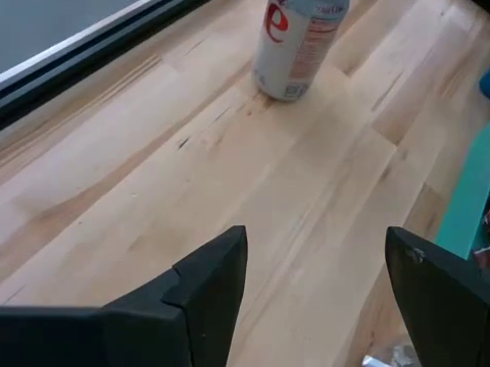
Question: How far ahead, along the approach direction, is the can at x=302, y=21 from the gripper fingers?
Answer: 19.2 centimeters

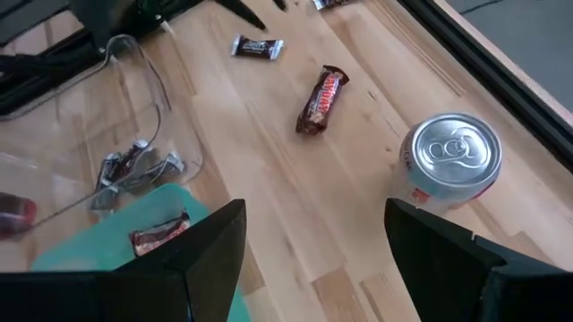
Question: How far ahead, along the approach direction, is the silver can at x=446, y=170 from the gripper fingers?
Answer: 7.8 centimeters

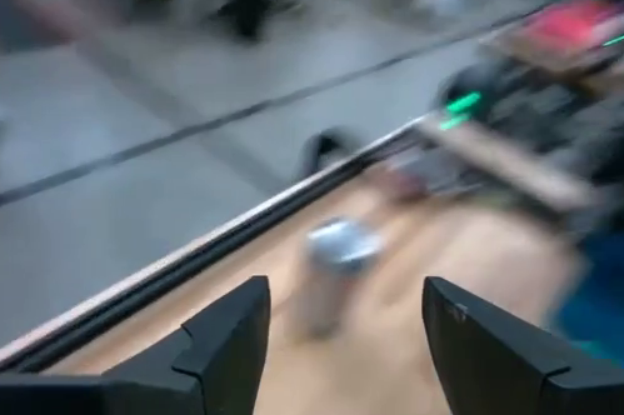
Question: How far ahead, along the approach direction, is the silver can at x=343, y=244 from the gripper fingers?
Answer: 24.2 centimeters

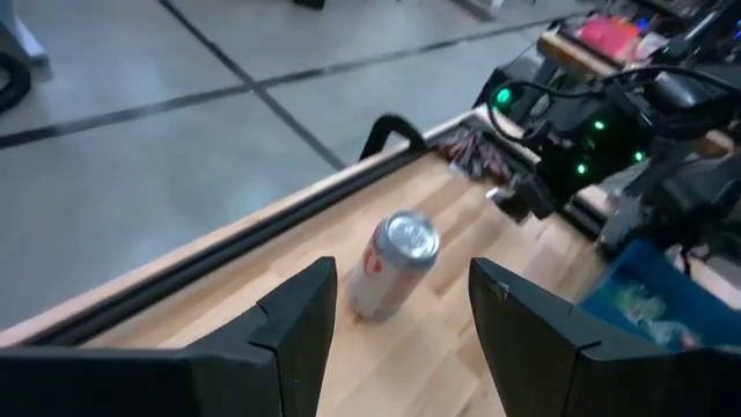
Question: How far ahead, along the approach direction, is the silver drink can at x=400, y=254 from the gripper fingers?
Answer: 20.8 centimeters

